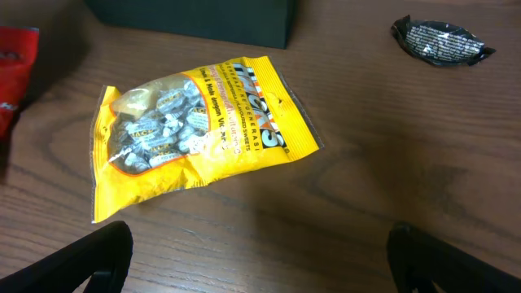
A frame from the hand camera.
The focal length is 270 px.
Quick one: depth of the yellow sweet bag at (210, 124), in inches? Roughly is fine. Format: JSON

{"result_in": 7}

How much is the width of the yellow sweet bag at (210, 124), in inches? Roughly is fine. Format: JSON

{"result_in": 3}

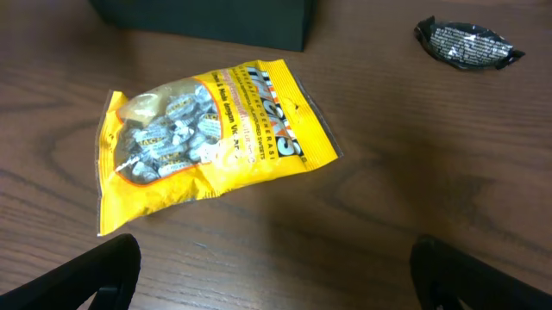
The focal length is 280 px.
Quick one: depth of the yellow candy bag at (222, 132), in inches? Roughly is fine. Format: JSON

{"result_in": 7}

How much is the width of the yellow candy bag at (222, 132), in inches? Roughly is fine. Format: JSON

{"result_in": 4}

